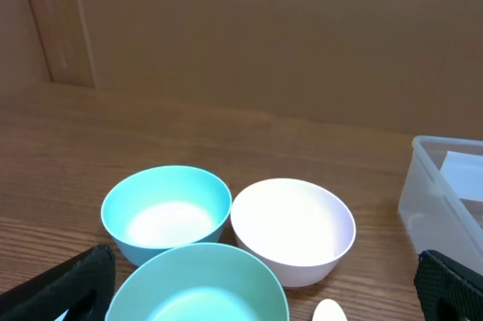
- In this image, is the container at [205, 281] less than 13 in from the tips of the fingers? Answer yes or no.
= yes
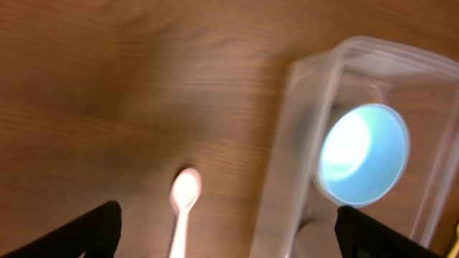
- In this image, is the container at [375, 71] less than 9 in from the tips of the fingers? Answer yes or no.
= no
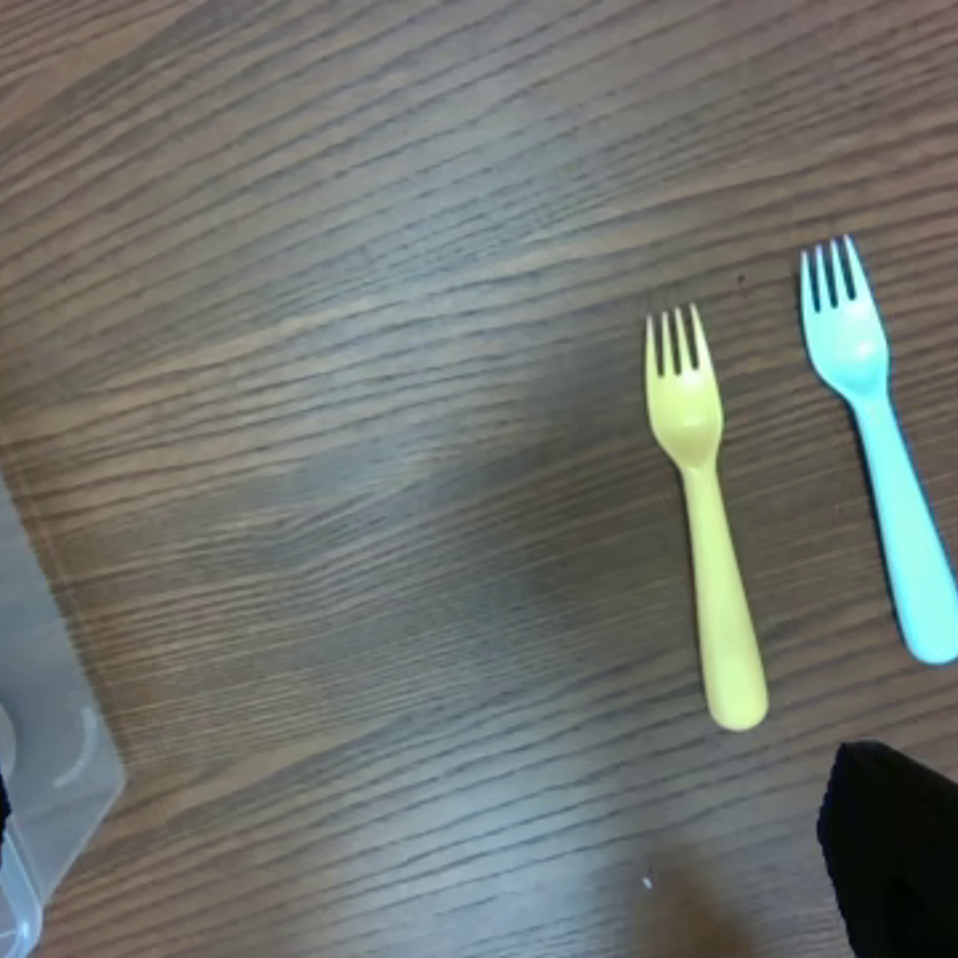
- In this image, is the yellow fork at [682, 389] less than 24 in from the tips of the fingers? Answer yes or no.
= yes
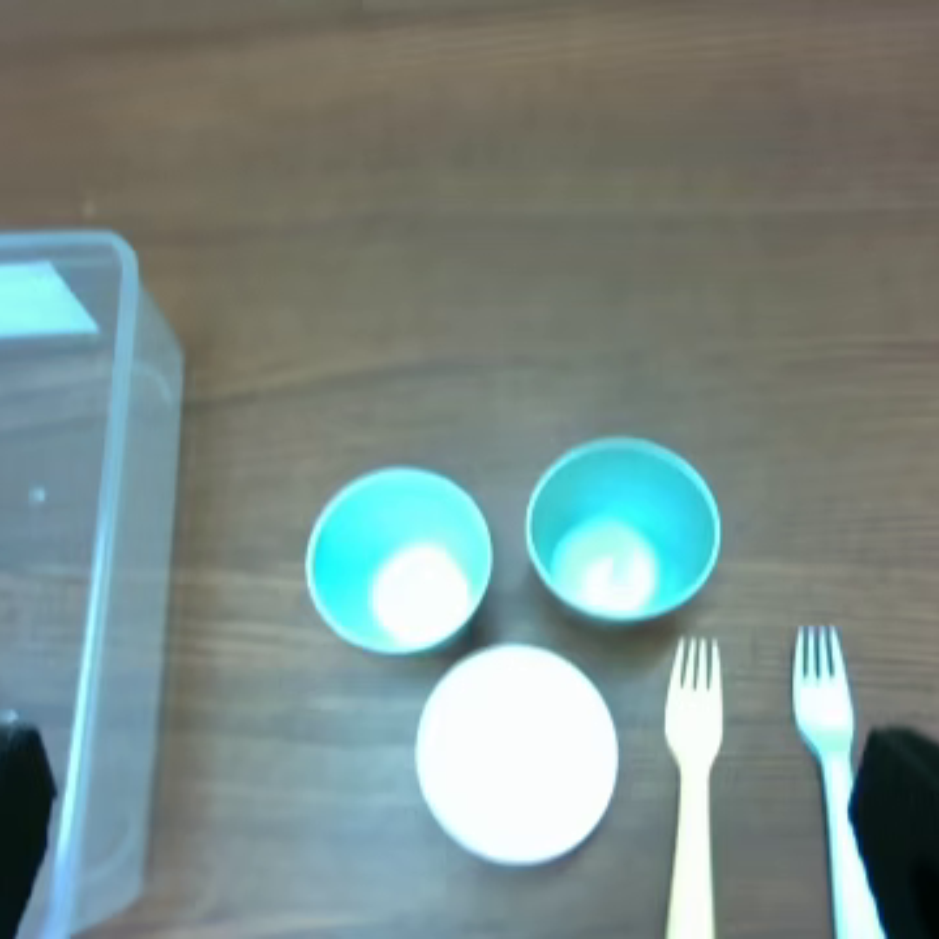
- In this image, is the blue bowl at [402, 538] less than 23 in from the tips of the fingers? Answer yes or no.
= yes
